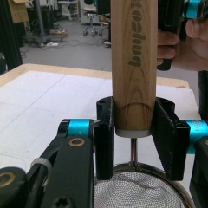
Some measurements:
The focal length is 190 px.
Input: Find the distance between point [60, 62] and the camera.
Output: 8.8 feet
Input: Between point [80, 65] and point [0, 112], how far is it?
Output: 7.3 feet
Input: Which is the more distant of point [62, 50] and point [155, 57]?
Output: Point [62, 50]
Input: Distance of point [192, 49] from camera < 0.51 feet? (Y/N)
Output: N
